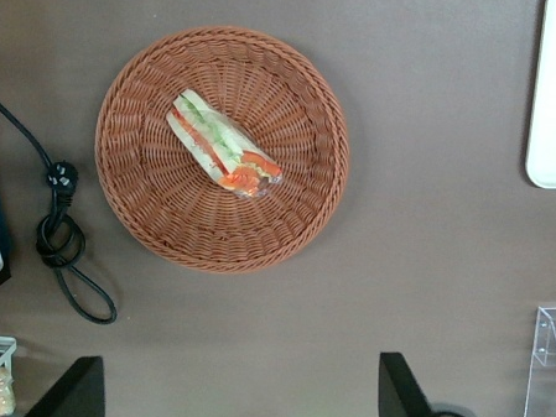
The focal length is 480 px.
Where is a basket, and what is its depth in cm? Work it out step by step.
Location: (147, 193)
Edge pixels: (95, 150), (349, 150)
Span in the image = 349 - 95 = 254 px
Actual span: about 29.6 cm
Distance = focal length * actual span / span in the image = 480 * 29.6 / 254 = 55.9 cm
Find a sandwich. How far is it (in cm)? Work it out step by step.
Location: (219, 142)
Edge pixels: (202, 166), (238, 128)
Span in the image = sqrt((238 - 202)^2 + (166 - 128)^2) = 52 px
Actual span: about 6.0 cm
Distance = focal length * actual span / span in the image = 480 * 6.0 / 52 = 55.4 cm
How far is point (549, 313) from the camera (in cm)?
67.4
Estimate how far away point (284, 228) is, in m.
0.603
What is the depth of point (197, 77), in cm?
58.2
